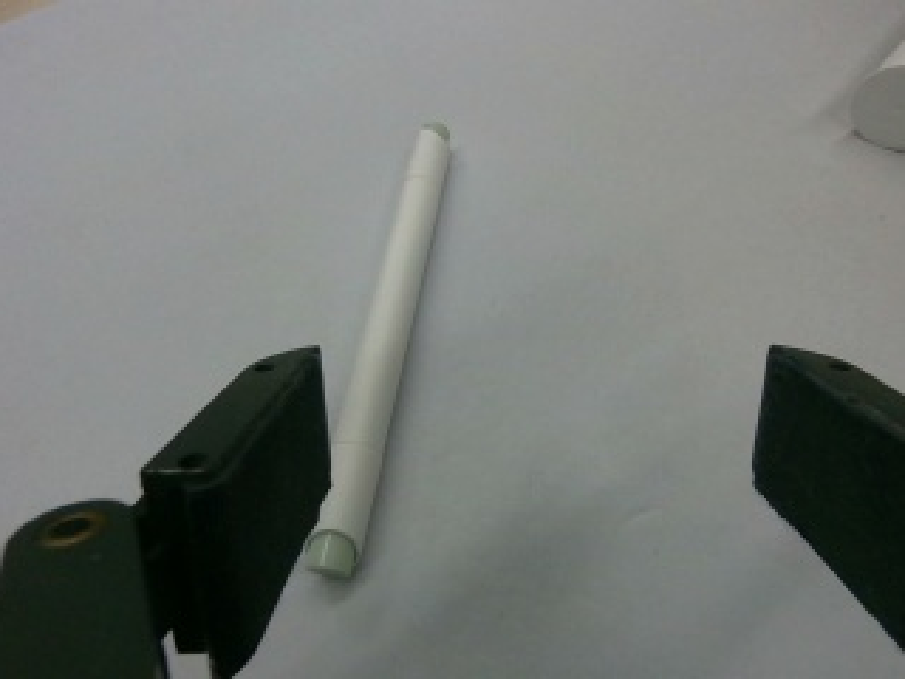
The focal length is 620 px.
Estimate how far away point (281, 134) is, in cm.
23.6
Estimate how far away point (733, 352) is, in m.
0.163
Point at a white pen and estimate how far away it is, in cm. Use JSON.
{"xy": [380, 352], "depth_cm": 16.6}
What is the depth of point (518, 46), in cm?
25.1
